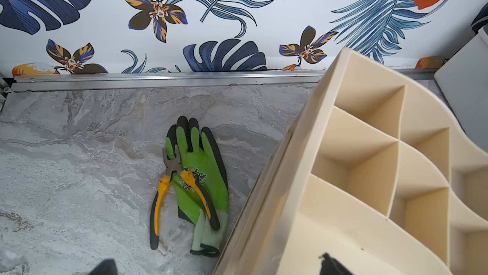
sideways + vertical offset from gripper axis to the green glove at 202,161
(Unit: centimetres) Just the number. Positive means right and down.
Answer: -3.4, +12.8
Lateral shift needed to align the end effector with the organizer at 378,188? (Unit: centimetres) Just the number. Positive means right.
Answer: +10.0
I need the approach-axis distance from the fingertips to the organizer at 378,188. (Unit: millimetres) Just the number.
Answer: 56
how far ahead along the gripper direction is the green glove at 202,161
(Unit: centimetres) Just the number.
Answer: 29.5
